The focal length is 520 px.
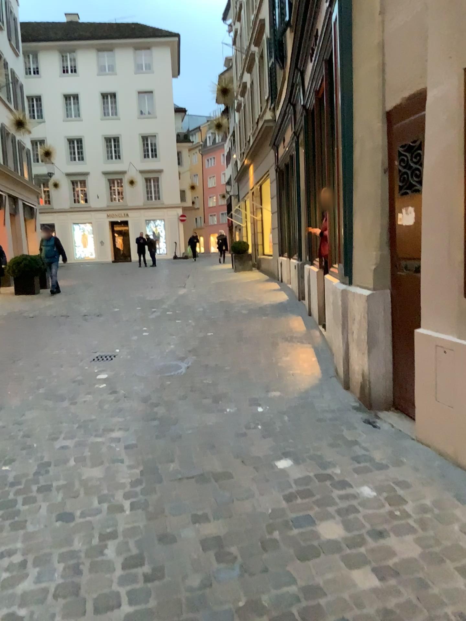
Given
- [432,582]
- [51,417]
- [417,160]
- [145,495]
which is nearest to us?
[432,582]

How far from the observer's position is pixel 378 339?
135 inches

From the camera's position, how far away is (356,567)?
1.90m

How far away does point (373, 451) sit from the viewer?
9.40 ft

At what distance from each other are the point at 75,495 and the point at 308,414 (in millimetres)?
1628

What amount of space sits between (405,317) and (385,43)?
167 cm

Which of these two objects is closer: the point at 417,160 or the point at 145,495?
the point at 145,495

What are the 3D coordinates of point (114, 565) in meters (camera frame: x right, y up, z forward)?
(-0.46, -1.03, 2.03)

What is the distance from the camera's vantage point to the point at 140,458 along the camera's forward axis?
9.98 feet

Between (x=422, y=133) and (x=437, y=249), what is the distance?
0.73m

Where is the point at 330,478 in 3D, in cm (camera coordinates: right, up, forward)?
(49, -88, 260)

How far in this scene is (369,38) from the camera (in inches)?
132

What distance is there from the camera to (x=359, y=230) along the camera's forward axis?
370 cm

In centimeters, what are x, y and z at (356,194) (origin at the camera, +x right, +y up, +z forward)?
(88, 78, 366)

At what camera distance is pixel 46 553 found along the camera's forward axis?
215 centimetres

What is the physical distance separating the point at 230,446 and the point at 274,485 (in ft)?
1.90

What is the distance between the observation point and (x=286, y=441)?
312 cm

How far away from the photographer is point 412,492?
238 cm

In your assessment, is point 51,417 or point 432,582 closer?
point 432,582

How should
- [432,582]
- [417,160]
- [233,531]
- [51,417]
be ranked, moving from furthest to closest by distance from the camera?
[51,417] > [417,160] > [233,531] > [432,582]

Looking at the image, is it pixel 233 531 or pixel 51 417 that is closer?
pixel 233 531

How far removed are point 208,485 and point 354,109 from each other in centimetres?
263

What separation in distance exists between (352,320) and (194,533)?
211cm
